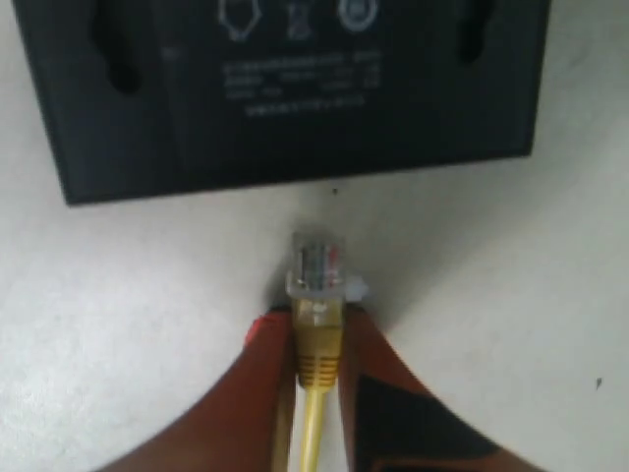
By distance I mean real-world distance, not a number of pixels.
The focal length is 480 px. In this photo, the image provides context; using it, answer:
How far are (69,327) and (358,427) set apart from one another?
7.0 centimetres

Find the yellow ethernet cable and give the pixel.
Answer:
(316,339)

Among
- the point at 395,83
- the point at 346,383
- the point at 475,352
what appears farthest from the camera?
the point at 475,352

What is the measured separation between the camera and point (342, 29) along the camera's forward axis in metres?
0.07

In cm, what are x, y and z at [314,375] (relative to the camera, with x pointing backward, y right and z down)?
(-10.9, 0.0, 3.6)

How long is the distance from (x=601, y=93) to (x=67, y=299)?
127 millimetres

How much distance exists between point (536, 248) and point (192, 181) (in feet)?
0.28

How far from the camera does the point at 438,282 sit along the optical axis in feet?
0.40

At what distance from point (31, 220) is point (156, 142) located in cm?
4.4

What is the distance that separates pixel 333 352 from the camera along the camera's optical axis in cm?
10.7

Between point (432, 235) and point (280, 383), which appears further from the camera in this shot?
point (432, 235)

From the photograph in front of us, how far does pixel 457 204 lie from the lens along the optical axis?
0.372ft

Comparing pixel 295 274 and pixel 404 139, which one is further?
pixel 295 274

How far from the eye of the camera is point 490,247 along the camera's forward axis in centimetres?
11.9

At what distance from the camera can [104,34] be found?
0.07 m

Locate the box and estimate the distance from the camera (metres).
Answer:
(296, 88), 0.077 metres

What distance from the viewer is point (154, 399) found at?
0.403ft

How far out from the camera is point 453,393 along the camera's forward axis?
13.5 centimetres

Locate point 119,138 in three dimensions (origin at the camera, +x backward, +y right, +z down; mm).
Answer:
(-76, -30, -12)
